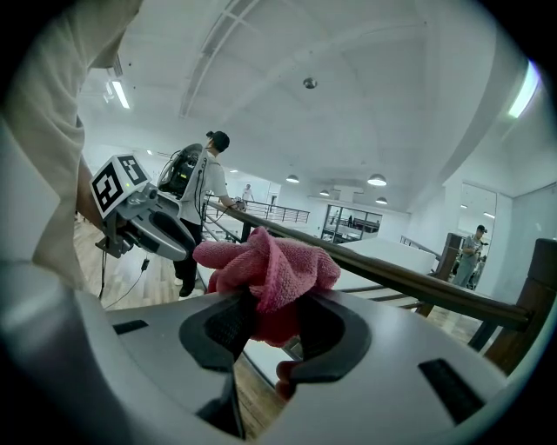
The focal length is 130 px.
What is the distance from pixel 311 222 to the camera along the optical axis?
298.23 inches

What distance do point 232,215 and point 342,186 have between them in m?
6.617

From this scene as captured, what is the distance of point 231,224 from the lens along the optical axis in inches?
219.52

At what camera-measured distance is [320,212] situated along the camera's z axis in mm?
7433

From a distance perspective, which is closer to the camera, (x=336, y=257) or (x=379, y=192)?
(x=336, y=257)

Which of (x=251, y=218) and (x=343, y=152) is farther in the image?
(x=343, y=152)

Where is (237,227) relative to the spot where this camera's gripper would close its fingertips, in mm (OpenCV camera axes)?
(-1655, 228, 5673)

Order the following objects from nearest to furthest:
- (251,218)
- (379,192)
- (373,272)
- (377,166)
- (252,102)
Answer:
(373,272), (251,218), (252,102), (377,166), (379,192)

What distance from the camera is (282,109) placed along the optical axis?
298.3 cm

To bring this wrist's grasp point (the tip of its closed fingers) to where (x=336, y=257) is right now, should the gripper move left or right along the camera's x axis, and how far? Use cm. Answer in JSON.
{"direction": "right", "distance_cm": 25.0}

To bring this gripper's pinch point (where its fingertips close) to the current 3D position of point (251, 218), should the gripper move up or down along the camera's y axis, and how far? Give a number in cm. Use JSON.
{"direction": "up", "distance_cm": 7.0}

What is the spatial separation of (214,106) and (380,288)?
5.565m

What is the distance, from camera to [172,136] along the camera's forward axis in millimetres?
3685

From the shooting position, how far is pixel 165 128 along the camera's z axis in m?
3.352

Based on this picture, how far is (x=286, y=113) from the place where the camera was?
10.223ft

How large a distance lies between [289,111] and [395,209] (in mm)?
6639

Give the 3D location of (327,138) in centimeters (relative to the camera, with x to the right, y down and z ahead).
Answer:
(176.7, -274.4, 382.4)

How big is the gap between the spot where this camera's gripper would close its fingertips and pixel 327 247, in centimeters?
47.6

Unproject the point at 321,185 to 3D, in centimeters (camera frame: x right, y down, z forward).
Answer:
(258.0, -194.8, 691.7)

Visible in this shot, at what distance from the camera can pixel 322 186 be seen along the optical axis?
690.6 cm

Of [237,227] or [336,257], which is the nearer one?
[336,257]

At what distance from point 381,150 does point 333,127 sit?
186.3 centimetres

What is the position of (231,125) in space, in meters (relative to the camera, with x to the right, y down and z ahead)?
(-1.468, -3.304, 3.892)

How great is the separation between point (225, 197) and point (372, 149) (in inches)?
193.77

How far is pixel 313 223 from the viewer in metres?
7.593

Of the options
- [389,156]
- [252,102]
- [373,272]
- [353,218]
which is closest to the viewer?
[373,272]

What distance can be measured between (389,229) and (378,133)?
5191 millimetres
